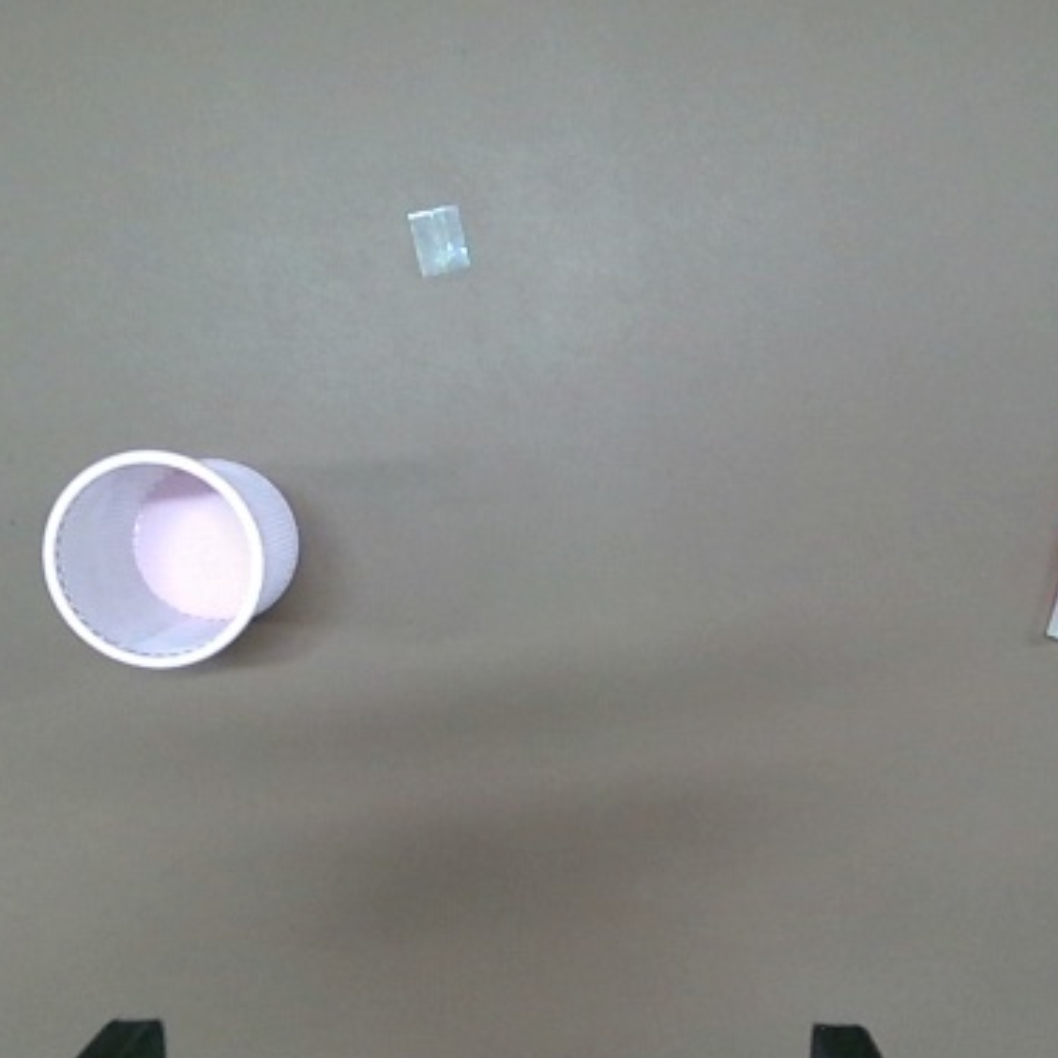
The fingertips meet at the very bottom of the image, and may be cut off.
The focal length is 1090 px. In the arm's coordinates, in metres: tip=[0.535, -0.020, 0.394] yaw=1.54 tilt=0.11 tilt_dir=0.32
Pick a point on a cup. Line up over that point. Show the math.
Cup: pixel (173, 547)
Where the gripper would land: (509, 607)
Gap right in the image ≈ -0.164 m
Gap up in the image ≈ 0.035 m
Image right, in the arm's axes = (cos(yaw), sin(yaw)) = (cos(1.54), sin(1.54)) = (0.031, 1.000)
Image up, in the arm's axes = (-sin(yaw), cos(yaw)) = (-1.000, 0.031)
Move = gap right × image right + gap up × image up = -0.164 × (0.031, 1.000) + 0.035 × (-1.000, 0.031) = (-0.040, -0.163) m
Target = tip + move = (0.535, -0.020) + (-0.040, -0.163) = (0.495, -0.183) m
Length of the move = √((-0.040)² + (-0.163)²) = 0.168 m
Lined up before moving (within 0.02 m)? 0.168 ≥ 0.02, so no
